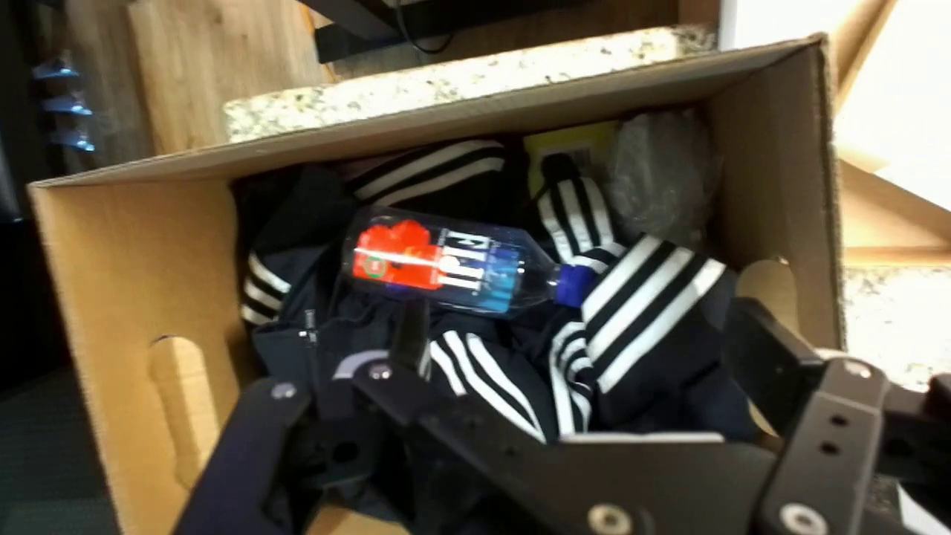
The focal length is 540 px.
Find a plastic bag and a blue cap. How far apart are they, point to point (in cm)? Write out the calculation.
Plastic bag: at (665, 162), depth ≈ 38.5 cm
Blue cap: at (576, 276), depth ≈ 38.3 cm
Gap in the image plane ≈ 10.2 cm
Depth gap = 38.5 - 38.3 = 0.2 cm
Distance = √(gap in the image plane² + depth gap²) = √(10.2² + 0.2²) = 10.2 cm
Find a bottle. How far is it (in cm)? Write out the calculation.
Position in the image: (473, 266)
Edges: (461, 310), (476, 223)
Span in pixels = √((476 - 461)² + (310 - 223)²) = 88 px
Physical span ≈ 6.4 cm
Depth = focal length · physical span / span in pixels = 540 · 6.4 / 88 = 39.3 cm
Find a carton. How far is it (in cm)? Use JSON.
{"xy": [137, 218], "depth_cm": 35.1}
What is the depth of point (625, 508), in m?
0.073
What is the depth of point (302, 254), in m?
0.411
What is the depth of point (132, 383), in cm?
33.1
